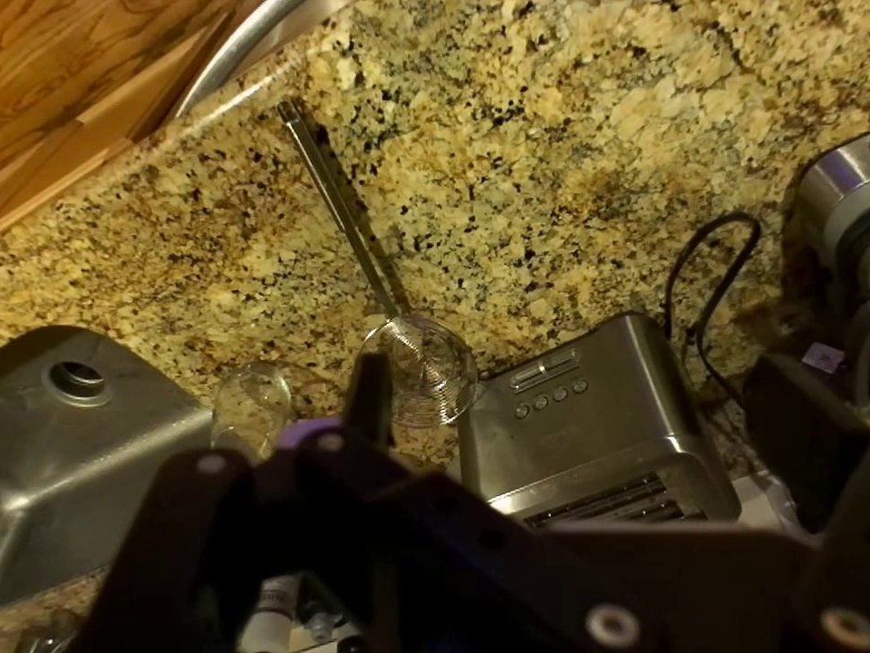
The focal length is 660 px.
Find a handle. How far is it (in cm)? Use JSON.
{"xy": [319, 166], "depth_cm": 62.7}
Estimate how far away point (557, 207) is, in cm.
67.9
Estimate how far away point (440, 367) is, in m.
0.805
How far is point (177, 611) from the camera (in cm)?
7.8
